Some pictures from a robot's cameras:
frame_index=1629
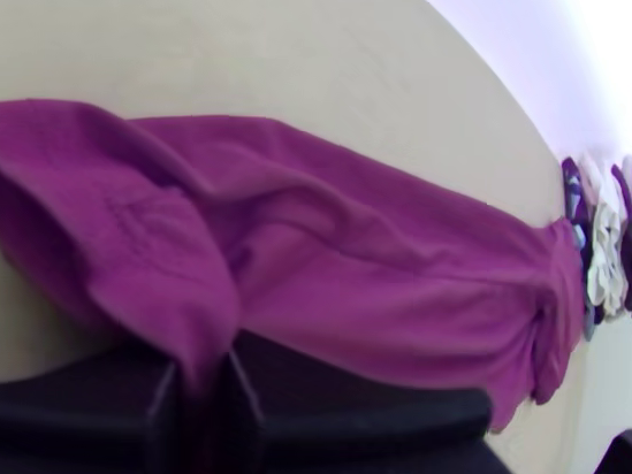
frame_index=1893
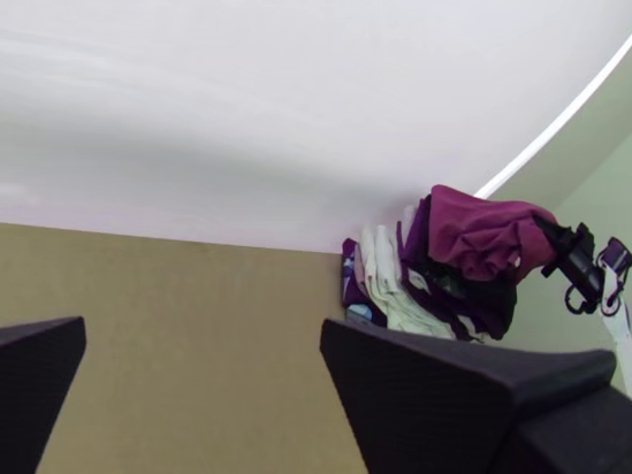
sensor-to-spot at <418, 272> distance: 681 millimetres
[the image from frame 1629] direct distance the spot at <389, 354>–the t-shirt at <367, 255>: 51 millimetres
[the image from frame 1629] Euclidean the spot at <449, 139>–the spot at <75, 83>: 257 millimetres
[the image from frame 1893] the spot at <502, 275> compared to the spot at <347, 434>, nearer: the spot at <347, 434>
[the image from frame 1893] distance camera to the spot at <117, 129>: 439 millimetres
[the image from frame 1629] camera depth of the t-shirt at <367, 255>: 186 millimetres
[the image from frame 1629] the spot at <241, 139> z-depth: 149 millimetres
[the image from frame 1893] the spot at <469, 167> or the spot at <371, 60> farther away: the spot at <469, 167>
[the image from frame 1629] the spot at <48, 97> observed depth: 101 millimetres
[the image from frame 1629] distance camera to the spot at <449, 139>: 287 millimetres
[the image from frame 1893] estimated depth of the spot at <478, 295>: 703 millimetres
